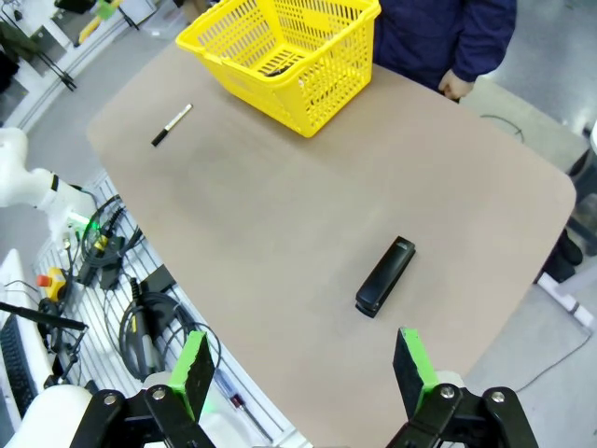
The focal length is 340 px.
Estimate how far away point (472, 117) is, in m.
0.509
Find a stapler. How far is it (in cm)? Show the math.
Position in the image: (384, 274)
Opposite edges: (361, 312), (407, 239)
Size in the image = sqrt((407 - 361)^2 + (312 - 239)^2) = 86 px
Physical size ≈ 11.9 cm
Distance = focal length * physical size / size in the image = 340 * 11.9 / 86 = 47.0 cm
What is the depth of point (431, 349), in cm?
42.4
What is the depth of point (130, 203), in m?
0.805
